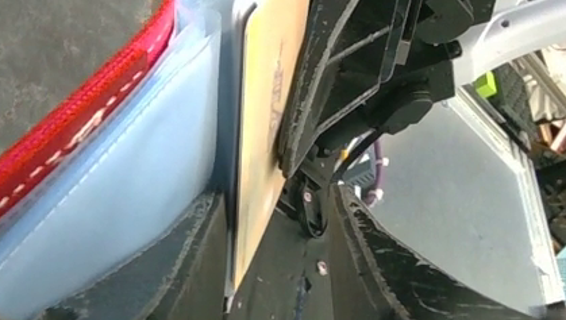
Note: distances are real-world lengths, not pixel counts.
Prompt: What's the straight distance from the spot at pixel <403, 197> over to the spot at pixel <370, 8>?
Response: around 42 cm

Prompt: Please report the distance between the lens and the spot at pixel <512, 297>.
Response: around 70 cm

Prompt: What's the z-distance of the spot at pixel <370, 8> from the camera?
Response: around 21 cm

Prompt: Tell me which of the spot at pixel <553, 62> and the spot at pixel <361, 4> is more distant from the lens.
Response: the spot at pixel <553, 62>

